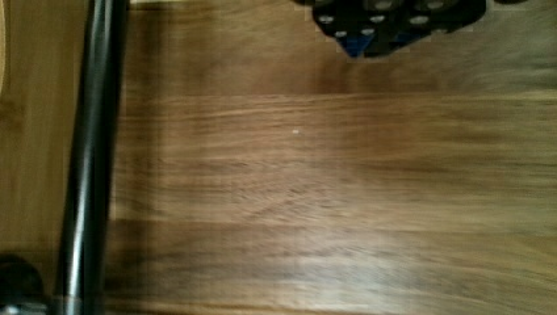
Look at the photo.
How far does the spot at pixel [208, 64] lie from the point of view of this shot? roughly 29 centimeters
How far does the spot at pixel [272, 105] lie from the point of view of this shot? roughly 27 centimeters
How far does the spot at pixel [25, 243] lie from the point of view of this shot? roughly 23 centimeters
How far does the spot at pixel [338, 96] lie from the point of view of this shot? roughly 27 centimeters
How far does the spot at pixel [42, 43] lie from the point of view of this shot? roughly 25 centimeters
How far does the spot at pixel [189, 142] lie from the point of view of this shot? roughly 28 centimeters
